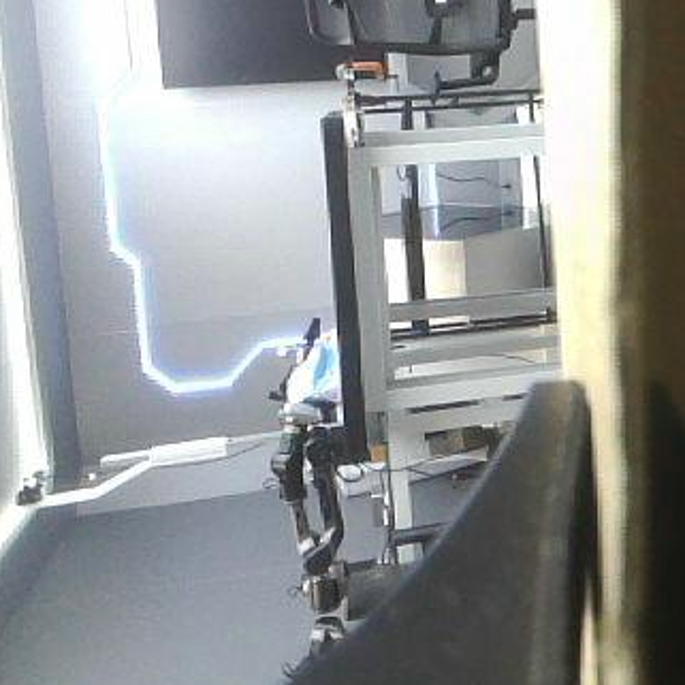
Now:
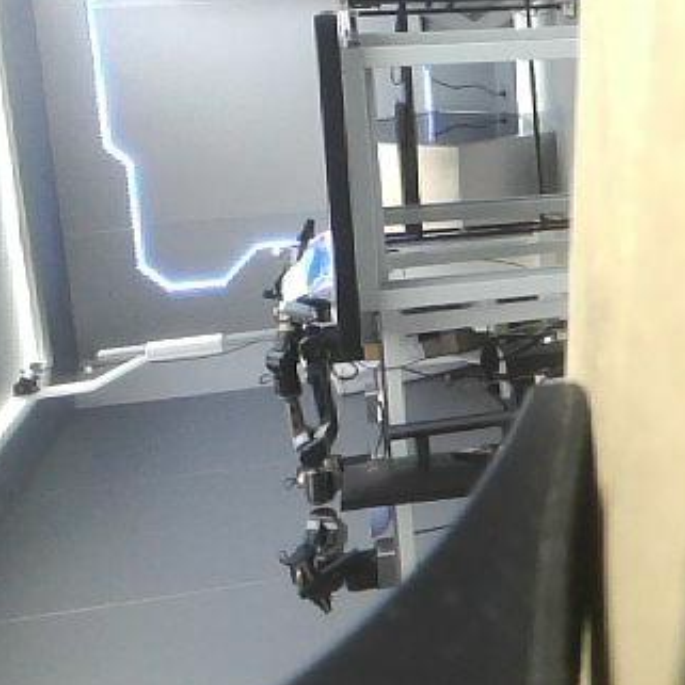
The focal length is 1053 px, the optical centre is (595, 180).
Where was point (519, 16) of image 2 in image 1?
[522, 110]
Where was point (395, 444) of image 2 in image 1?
[402, 549]
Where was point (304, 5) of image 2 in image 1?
[312, 105]
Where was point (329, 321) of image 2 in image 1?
[335, 421]
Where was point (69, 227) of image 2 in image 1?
[75, 330]
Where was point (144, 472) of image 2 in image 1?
[145, 582]
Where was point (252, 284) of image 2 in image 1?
[258, 385]
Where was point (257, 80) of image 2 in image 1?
[264, 179]
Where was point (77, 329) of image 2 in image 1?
[81, 435]
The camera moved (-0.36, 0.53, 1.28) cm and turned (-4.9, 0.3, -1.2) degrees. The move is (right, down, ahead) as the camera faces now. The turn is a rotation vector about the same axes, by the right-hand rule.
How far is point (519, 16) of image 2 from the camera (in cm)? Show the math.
In image 1: (522, 110)
Lens distortion: small
Without the rotation = (522, 110) rotated by (4.9, -0.3, 1.2) degrees = (518, 17)
Parallax in x = 518 − 519 = -1 px, too small to triangulate
Depth by eye ≈ 371.1 cm
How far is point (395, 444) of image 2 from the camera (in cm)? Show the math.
In image 1: (402, 549)
Lens distortion: small
Without the rotation = (402, 549) rotated by (4.9, -0.3, 1.2) degrees = (395, 447)
Parallax in y = 447 − 444 = 3 px, too small to triangulate
Depth by eye ≈ 272.3 cm
